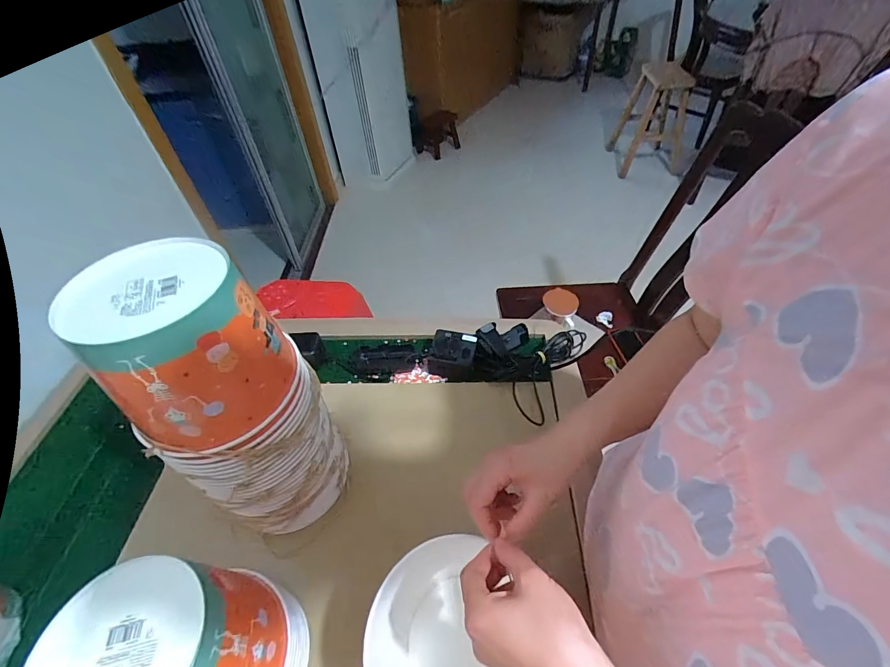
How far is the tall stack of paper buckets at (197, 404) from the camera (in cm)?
44.4
